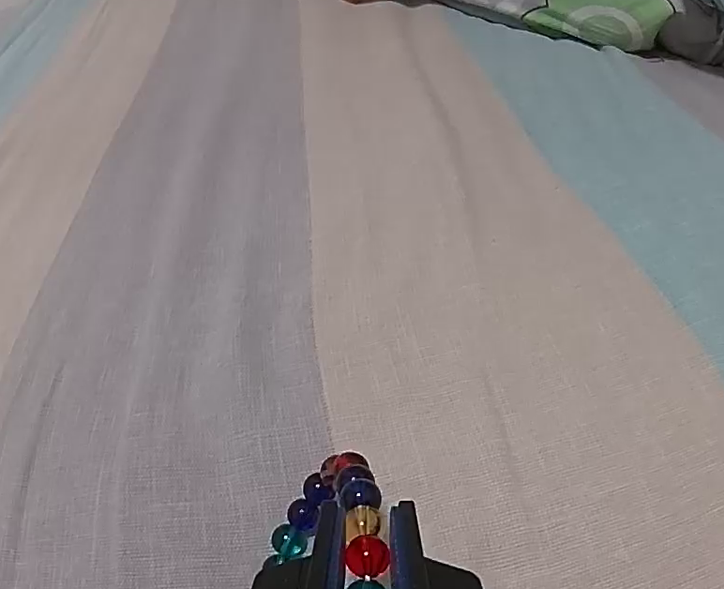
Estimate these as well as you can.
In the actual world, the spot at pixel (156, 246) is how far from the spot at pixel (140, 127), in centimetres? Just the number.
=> 16.6
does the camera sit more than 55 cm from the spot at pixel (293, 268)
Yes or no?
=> No
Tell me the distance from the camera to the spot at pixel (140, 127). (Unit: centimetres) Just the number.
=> 39.7
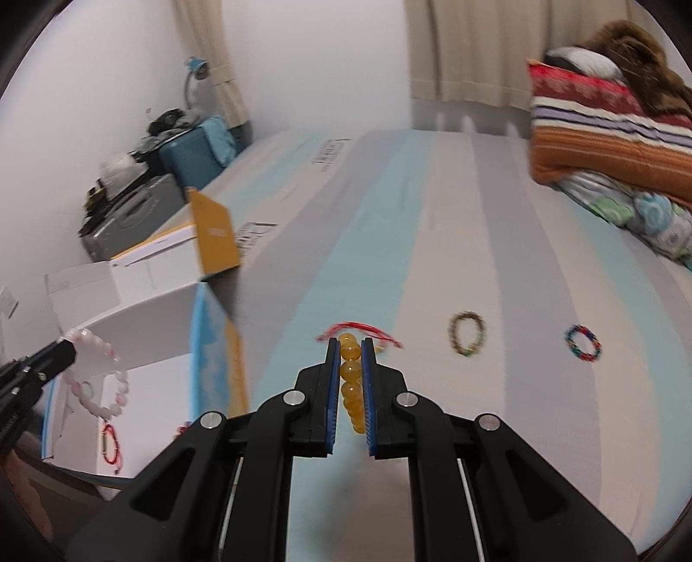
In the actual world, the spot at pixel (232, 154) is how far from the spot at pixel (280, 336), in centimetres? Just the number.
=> 112.4
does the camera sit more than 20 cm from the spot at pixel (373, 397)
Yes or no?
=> No
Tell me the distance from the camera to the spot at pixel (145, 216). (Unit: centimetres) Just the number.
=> 74.7
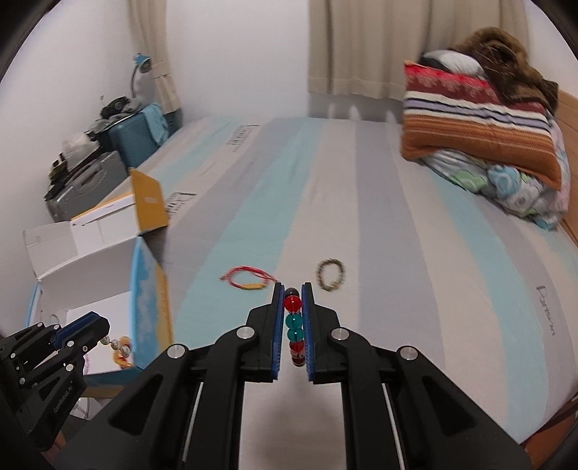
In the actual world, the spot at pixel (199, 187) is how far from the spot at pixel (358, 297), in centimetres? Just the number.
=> 58.6
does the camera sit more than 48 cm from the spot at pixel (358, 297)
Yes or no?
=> No
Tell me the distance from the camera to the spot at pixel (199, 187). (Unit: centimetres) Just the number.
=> 66.8
